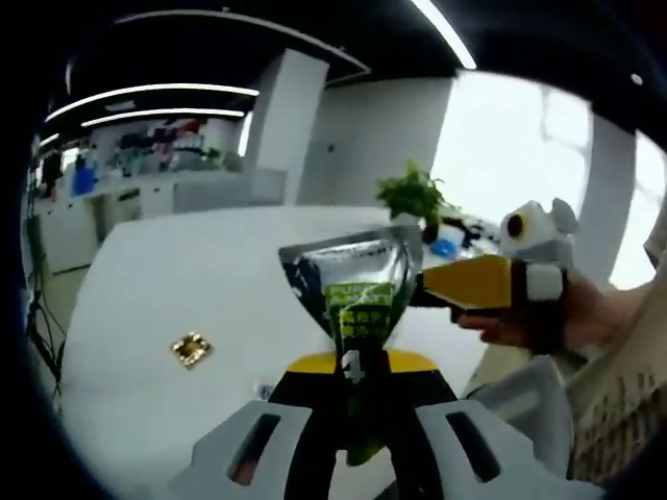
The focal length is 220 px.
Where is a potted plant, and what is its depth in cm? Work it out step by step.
Position in the image: (413, 193)
Opposite edges: (386, 178), (439, 216)
Apparent size = √((439 - 386)² + (216 - 178)²) = 65 px
True size ≈ 32.5 cm
Distance = focal length · true size / apparent size = 220 · 32.5 / 65 = 110.0 cm
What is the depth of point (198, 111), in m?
3.511
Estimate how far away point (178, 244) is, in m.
0.546
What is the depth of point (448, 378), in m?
0.332
